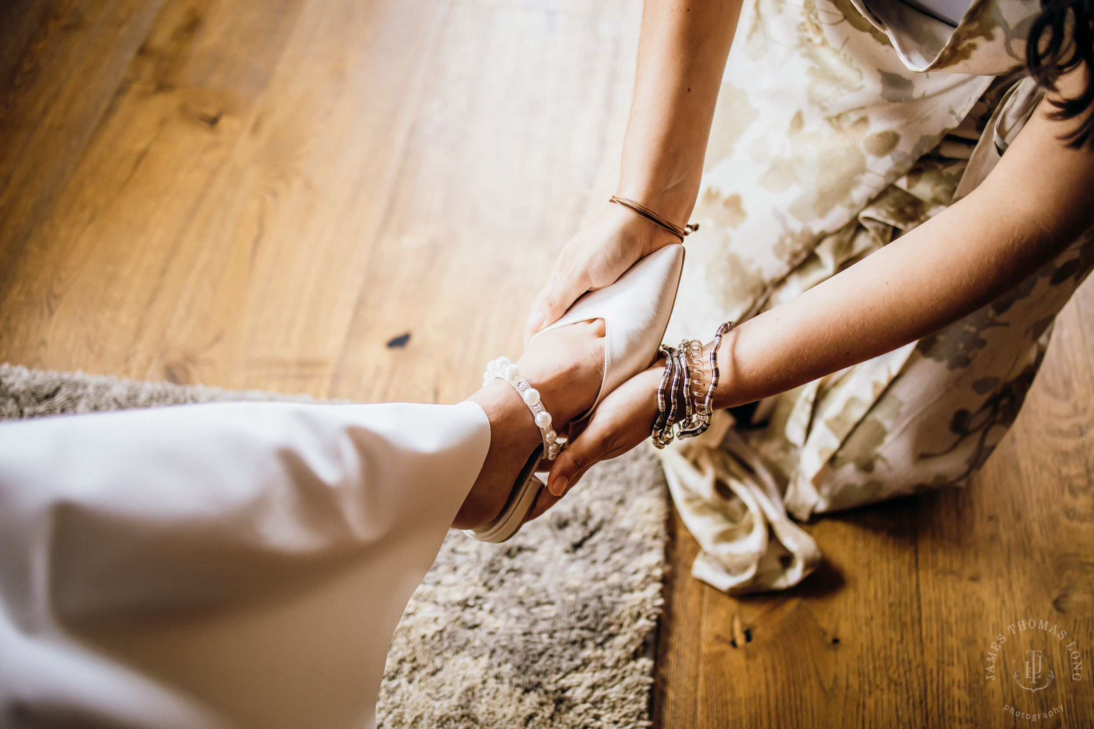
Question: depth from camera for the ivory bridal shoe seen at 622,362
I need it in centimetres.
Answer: 47.1cm

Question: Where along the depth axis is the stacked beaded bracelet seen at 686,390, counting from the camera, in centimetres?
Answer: 45.5cm

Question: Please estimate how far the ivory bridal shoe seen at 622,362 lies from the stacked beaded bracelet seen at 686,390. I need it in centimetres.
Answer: 4.5cm

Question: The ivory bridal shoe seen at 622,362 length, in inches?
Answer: 9.0in

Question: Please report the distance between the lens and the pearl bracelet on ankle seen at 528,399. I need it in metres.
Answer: 0.448m

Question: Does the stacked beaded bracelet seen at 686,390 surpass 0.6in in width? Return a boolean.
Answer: True

